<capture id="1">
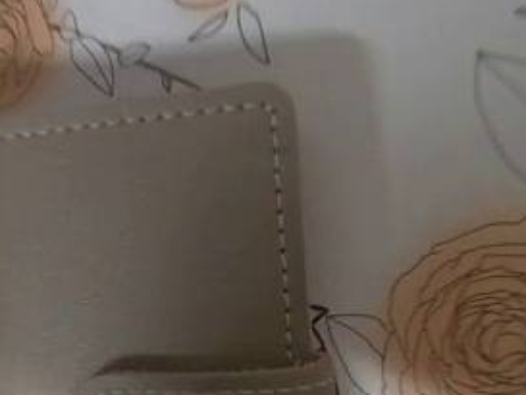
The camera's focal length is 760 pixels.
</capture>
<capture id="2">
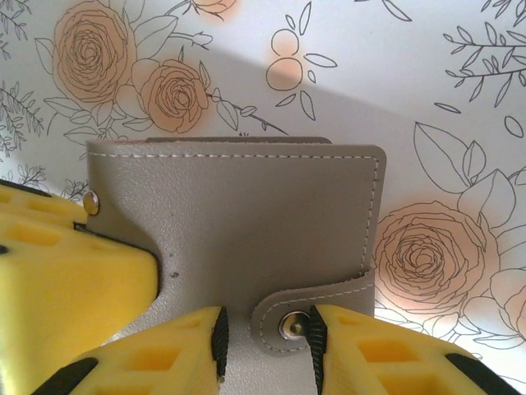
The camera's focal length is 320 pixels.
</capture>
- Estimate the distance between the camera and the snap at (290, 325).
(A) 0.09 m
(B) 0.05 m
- A
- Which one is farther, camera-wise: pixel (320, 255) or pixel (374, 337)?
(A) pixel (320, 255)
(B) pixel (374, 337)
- A
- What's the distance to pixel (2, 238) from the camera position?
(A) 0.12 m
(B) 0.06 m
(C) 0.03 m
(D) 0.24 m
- B
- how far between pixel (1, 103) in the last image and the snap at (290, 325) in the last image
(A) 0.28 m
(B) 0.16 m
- B
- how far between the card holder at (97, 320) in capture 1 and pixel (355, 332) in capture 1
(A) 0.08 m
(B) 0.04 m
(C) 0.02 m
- B
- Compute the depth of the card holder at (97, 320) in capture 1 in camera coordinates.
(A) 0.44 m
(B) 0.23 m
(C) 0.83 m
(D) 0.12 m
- D
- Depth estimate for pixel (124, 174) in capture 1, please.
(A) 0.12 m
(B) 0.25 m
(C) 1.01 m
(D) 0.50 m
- A
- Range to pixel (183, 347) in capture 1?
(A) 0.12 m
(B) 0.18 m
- A
